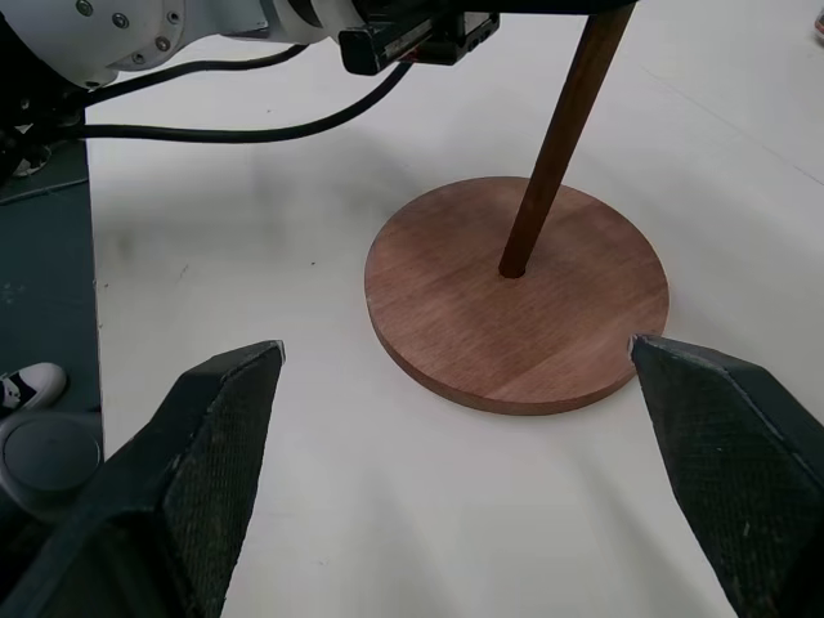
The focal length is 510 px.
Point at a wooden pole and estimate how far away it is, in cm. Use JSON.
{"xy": [605, 28], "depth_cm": 15.0}
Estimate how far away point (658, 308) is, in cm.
22.3
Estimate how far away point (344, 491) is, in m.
0.192
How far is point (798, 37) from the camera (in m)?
0.411
